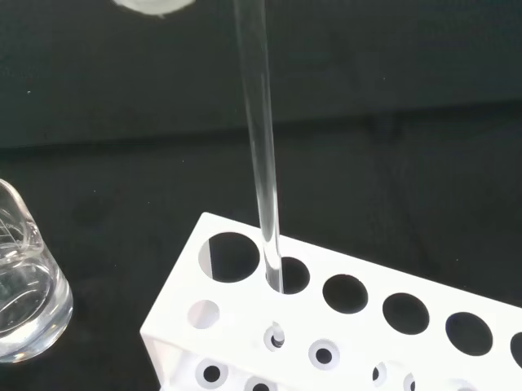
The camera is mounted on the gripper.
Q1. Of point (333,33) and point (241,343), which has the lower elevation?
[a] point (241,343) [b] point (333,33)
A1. [b] point (333,33)

